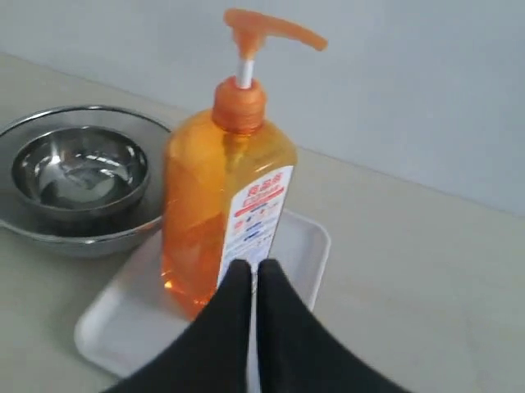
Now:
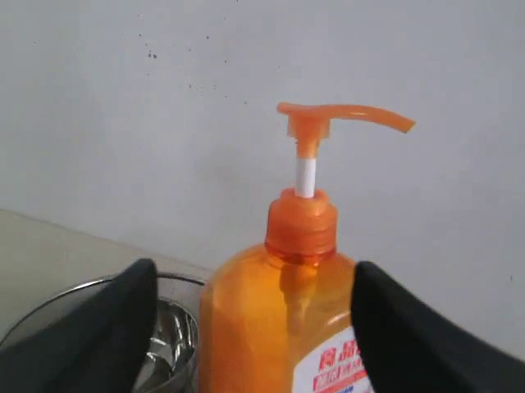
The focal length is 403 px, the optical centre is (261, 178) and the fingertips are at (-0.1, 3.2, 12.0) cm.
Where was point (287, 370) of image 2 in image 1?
[226, 198]
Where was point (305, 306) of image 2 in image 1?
[240, 161]
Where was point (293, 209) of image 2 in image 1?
[233, 97]
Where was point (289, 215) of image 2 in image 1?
[231, 101]
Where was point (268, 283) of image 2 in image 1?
[213, 144]
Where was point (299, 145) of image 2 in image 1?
[240, 49]
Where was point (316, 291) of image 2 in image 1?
[247, 152]
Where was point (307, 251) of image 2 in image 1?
[242, 127]
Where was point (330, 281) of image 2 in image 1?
[258, 145]
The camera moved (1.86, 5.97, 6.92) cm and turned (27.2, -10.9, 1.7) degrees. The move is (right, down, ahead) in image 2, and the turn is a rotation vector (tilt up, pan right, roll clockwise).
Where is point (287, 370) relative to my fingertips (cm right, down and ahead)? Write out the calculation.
In image 1: (226, 198)
Lens distortion: small
Without the rotation = (226, 198) rotated by (-27.2, 10.9, -1.7) degrees = (309, 412)
Parallax in y = 412 - 370 = 42 px
Pixels from centre = 412 - 178 = 234 px
Depth = (focal length × move down - pixels from centre × move ahead) / parallax = (403 × 5.97 - 234 × 6.92) / 42 = (2405.91 - 1619.28) / 42 = 786.63 / 42 = 18.7 cm
Right of the camera = (x - centre x) × depth / focal length = (287 - 261) × 18.7 / 403 = 1.2 cm
Down from the camera = (y - centre y) × depth / focal length = (370 - 178) × 18.7 / 403 = 8.9 cm
From the fingertips = (right, down, depth) - fingertips = (1.2, 8.9, 18.7) - (-0.1, 3.2, 12.0) = (1.3, 5.7, 6.7) cm
Between the fingers? no
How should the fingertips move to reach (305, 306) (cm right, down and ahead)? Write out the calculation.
In image 1: (240, 161)
Lens distortion: small
Without the rotation = (240, 161) rotated by (-27.2, 10.9, -1.7) degrees = (323, 365)
Parallax in y = 365 - 306 = 59 px
Pixels from centre = 365 - 178 = 187 px
Depth = (focal length × move down - pixels from centre × move ahead) / parallax = (403 × 5.97 - 187 × 6.92) / 59 = (2405.91 - 1294.04) / 59 = 1111.87 / 59 = 18.8 cm
Right of the camera = (x - centre x) × depth / focal length = (305 - 261) × 18.8 / 403 = 2.1 cm
Down from the camera = (y - centre y) × depth / focal length = (306 - 178) × 18.8 / 403 = 6.0 cm
From the fingertips = (right, down, depth) - fingertips = (2.1, 6.0, 18.8) - (-0.1, 3.2, 12.0) = (2.2, 2.8, 6.8) cm
Between the fingers? no
